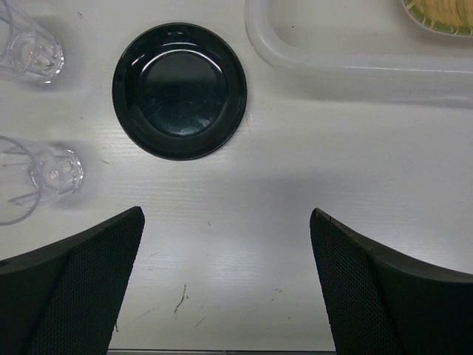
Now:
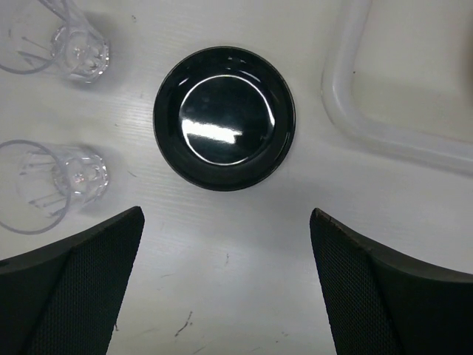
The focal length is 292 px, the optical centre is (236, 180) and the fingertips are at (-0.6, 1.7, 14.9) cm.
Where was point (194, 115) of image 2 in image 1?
[152, 95]
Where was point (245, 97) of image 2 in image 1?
[195, 68]
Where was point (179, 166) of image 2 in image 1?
[146, 144]
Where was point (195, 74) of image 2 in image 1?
[143, 55]
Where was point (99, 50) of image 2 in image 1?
[53, 50]
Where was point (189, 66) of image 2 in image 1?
[136, 49]
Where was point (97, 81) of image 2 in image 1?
[57, 80]
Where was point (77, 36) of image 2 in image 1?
[30, 40]
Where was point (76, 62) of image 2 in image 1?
[29, 61]
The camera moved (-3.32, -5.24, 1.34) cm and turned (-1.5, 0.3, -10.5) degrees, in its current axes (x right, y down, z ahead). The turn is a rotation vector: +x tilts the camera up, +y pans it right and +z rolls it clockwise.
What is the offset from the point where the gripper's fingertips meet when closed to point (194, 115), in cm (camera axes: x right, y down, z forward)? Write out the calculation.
Same point in image 1: (152, 95)
Lens distortion: small
Corrected for the turn = (152, 95) rotated by (1.5, -0.3, 10.5) degrees = (167, 72)
Parallax in y = 72 − 115 = -43 px
Pixels from centre = 72 − 180 = -108 px
Depth = (focal length × move down − pixels from centre × move ahead) ÷ parallax = (292 × (-5.24) − (-108) × 1.34) ÷ (-43) = (-1530.08 − (-144.72)) ÷ (-43) = -1385.36 ÷ (-43) = 32.2 cm
Right of the camera = (x − centre x) × depth ÷ focal length = (194 − 236) × 32.2 ÷ 292 = -4.6 cm
Down from the camera = (y − centre y) × depth ÷ focal length = (115 − 180) × 32.2 ÷ 292 = -7.2 cm
Offset = (right, down, depth) − fingertips = (-4.6, -7.2, 32.2) − (-0.6, 1.7, 14.9) = (-4.0, -8.9, 17.3) cm
Between the fingers? no
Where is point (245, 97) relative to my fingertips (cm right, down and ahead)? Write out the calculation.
Same point in image 1: (195, 68)
Lens distortion: small
Corrected for the turn = (195, 68) rotated by (1.5, -0.3, 10.5) degrees = (215, 53)
Parallax in y = 53 − 97 = -44 px
Pixels from centre = 53 − 180 = -127 px
Depth = (focal length × move down − pixels from centre × move ahead) ÷ parallax = (292 × (-5.24) − (-127) × 1.34) ÷ (-44) = (-1530.08 − (-170.18)) ÷ (-44) = -1359.9 ÷ (-44) = 30.9 cm
Right of the camera = (x − centre x) × depth ÷ focal length = (245 − 236) × 30.9 ÷ 292 = 1.0 cm
Down from the camera = (y − centre y) × depth ÷ focal length = (97 − 180) × 30.9 ÷ 292 = -8.8 cm
Offset = (right, down, depth) − fingertips = (1.0, -8.8, 30.9) − (-0.6, 1.7, 14.9) = (1.6, -10.5, 16.0) cm
Between the fingers? no
